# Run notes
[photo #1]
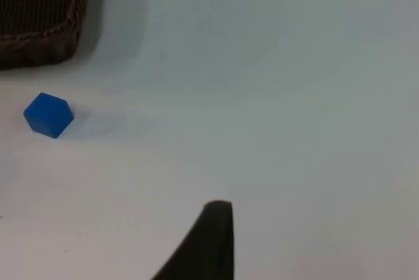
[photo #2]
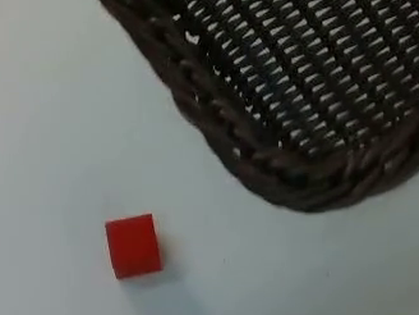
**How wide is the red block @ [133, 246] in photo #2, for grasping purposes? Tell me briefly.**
The real-world width of the red block @ [133, 246] in photo #2 is close to 3.0 centimeters.

